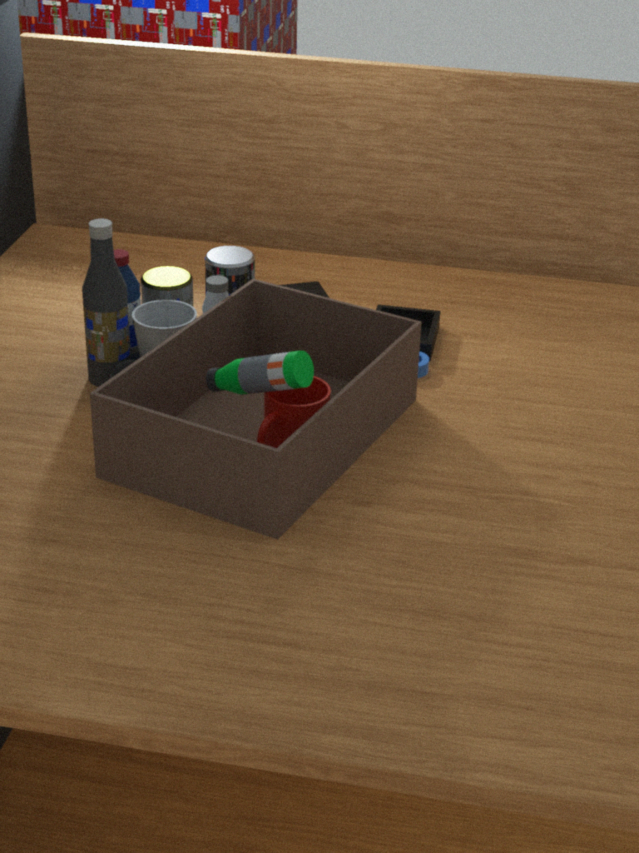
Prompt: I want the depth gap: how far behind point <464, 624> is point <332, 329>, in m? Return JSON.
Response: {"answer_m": 0.42}

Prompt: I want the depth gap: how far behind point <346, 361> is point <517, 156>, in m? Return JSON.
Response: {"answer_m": 0.30}

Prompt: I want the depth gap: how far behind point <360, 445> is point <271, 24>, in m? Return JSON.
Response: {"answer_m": 1.40}

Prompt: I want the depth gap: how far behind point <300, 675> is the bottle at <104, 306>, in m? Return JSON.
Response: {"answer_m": 0.44}

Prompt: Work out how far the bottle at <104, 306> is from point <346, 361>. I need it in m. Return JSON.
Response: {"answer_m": 0.34}

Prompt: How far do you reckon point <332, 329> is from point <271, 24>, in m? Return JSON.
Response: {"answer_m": 1.49}

